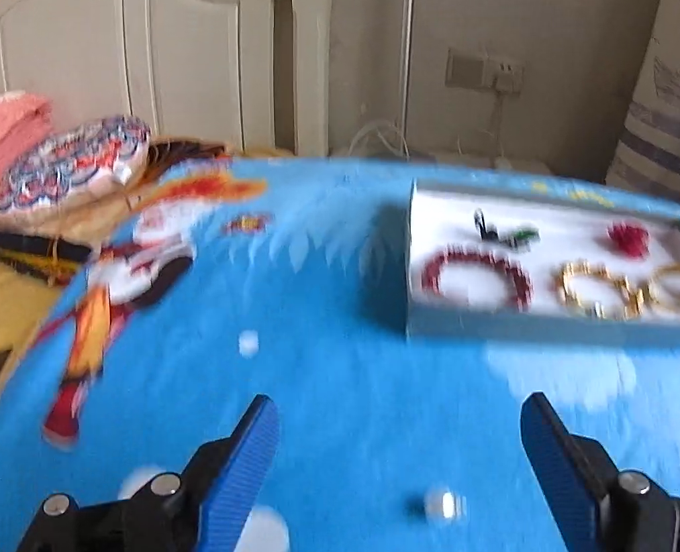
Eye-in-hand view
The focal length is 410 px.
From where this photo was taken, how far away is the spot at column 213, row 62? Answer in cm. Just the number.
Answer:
85
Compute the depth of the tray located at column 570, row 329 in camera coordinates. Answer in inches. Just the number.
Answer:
9
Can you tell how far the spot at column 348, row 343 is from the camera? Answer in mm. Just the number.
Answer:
250
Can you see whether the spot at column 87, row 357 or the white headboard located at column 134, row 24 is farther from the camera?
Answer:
white headboard located at column 134, row 24
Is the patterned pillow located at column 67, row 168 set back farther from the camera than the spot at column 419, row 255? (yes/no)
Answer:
yes
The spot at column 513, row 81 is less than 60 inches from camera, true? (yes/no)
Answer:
yes
